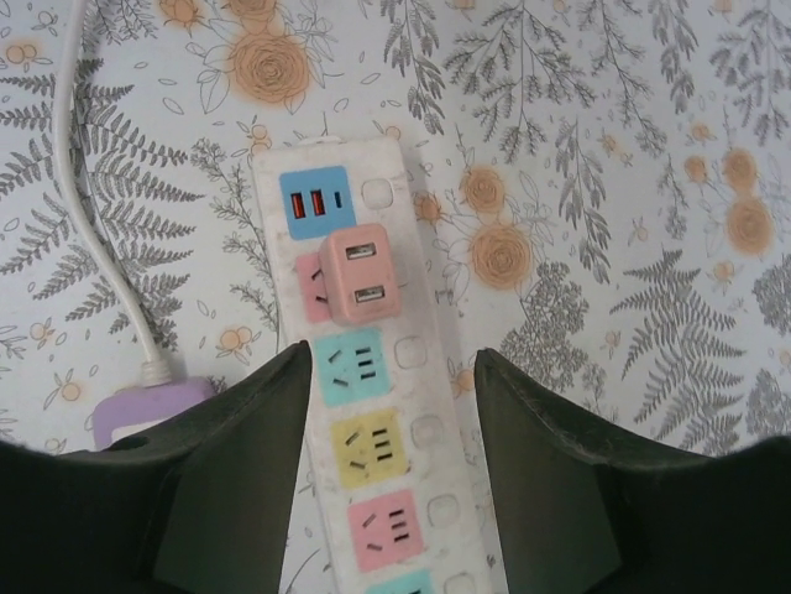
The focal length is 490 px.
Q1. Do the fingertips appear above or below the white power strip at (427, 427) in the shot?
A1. The fingertips appear above the white power strip at (427, 427) in the shot.

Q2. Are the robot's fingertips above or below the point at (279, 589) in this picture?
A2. The robot's fingertips appear above the point at (279, 589) in the picture.

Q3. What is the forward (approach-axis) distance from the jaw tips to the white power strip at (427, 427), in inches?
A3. About 1.1 inches, forward only.

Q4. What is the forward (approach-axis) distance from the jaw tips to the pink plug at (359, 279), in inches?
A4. About 2.1 inches, forward only.

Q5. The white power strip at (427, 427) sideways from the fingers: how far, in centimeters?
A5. Looks like 1.7 centimeters right.

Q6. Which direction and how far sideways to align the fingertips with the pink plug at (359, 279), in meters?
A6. Looks like 0.015 meters left.

